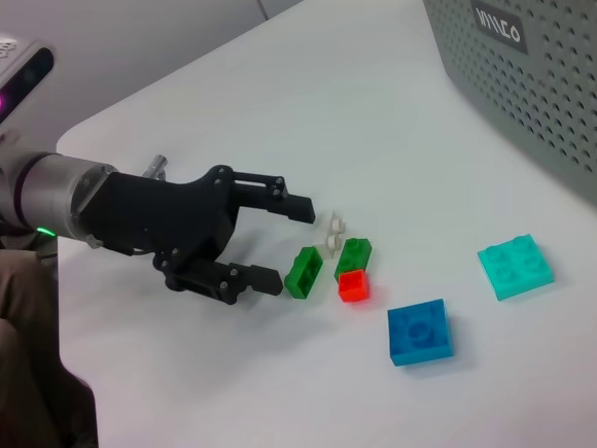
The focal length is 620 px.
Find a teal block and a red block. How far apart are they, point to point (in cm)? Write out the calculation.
Teal block: at (516, 267), depth ~ 34.6 cm
Red block: at (353, 283), depth ~ 37.9 cm
Difference across the image ~ 9.0 cm
Depth difference = 37.9 - 34.6 = 3.3 cm
Straight-line distance = sqrt(difference across the image**2 + depth difference**2) = sqrt(9.0**2 + 3.3**2) = 9.6 cm
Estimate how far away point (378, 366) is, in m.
0.344
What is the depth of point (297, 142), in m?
0.546
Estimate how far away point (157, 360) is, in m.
0.410
